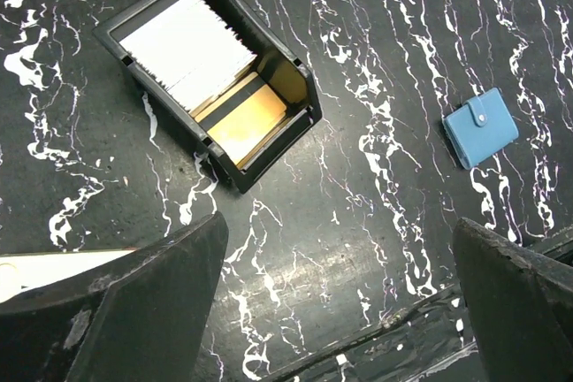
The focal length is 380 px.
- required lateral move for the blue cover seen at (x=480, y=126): Right.
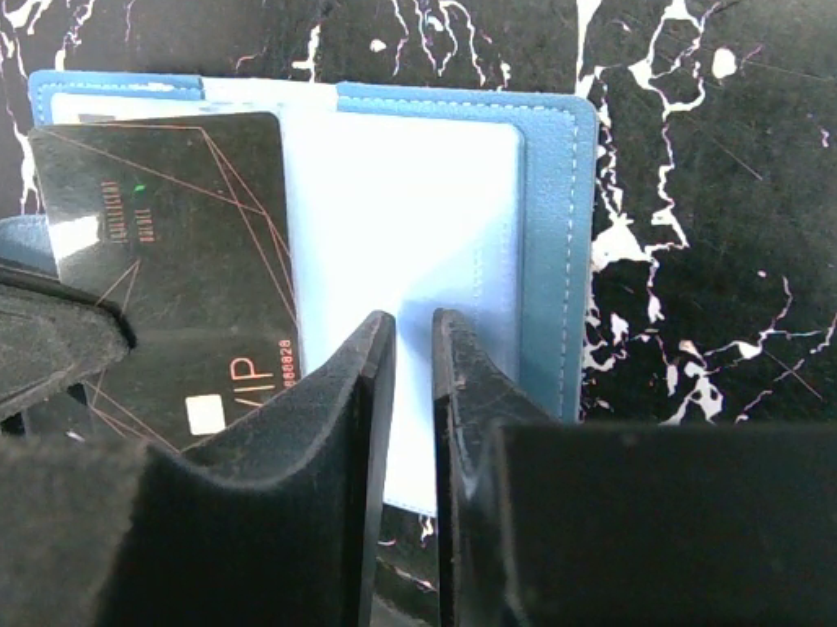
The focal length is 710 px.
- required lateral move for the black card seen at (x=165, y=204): Left.
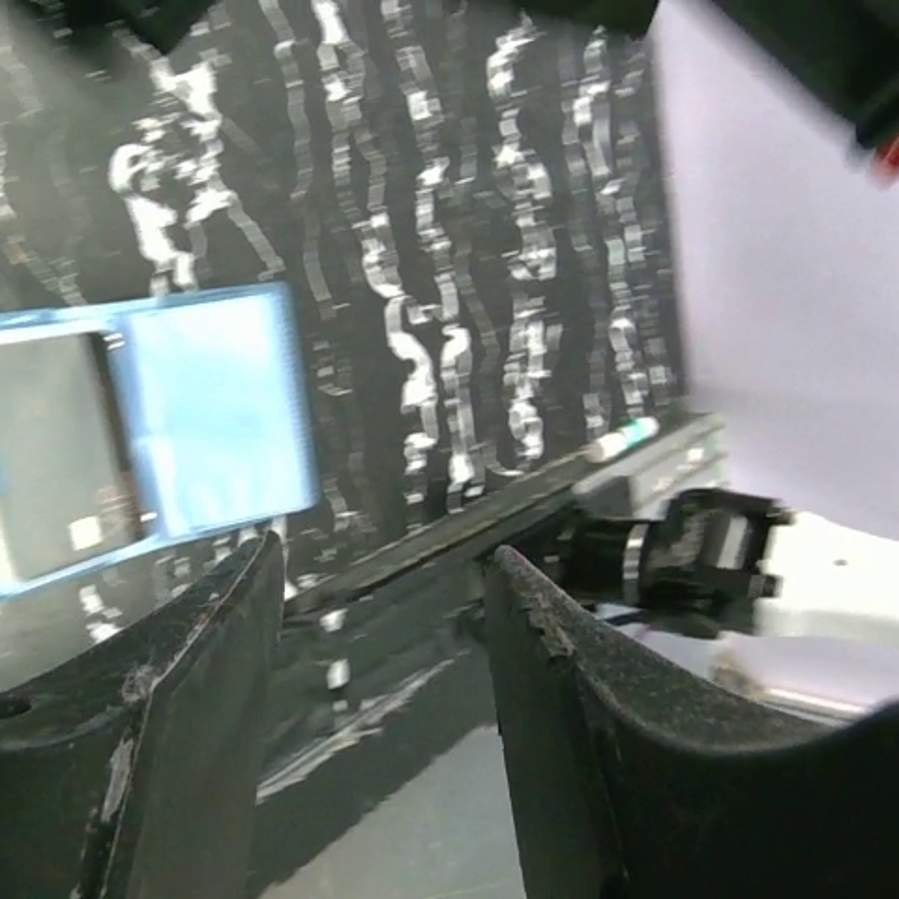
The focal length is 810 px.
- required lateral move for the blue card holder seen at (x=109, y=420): Left.
